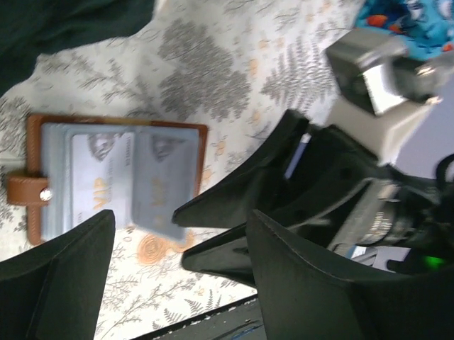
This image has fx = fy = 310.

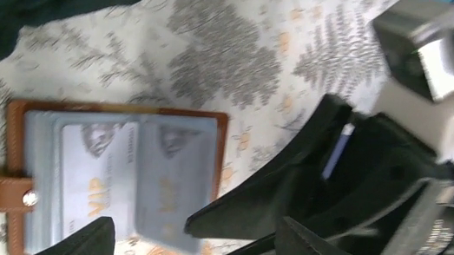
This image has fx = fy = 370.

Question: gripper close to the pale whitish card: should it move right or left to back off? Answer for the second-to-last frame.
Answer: Right

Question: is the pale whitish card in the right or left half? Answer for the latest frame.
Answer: Left

